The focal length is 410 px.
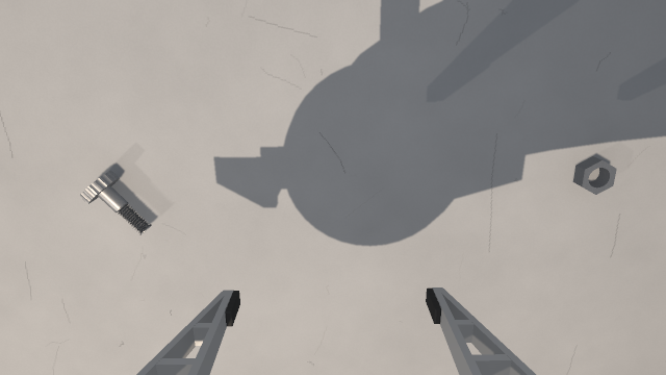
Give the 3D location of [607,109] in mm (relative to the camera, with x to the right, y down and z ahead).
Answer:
(138, -39, 208)

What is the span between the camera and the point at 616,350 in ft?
0.837

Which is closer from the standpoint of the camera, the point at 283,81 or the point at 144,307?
the point at 283,81

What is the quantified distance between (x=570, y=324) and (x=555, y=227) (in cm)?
6.7

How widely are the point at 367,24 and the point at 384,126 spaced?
0.049 meters

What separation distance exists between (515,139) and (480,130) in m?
0.019

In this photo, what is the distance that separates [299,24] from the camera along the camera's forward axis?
0.638ft

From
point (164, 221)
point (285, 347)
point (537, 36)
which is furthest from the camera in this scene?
point (285, 347)

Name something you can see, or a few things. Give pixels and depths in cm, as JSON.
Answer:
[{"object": "nut", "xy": [600, 180], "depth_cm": 21.6}, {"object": "bolt", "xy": [113, 200], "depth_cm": 20.8}]

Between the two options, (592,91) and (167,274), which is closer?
(592,91)

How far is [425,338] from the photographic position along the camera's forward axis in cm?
25.1

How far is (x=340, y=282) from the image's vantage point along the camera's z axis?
0.784ft

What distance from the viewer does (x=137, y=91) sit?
0.204m

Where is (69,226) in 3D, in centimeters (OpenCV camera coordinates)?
(-14.5, 2.1, 22.7)

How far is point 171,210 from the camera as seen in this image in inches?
8.83

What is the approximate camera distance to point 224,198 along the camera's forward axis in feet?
0.729

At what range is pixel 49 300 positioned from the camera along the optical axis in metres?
0.242

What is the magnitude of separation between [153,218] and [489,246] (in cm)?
18.6
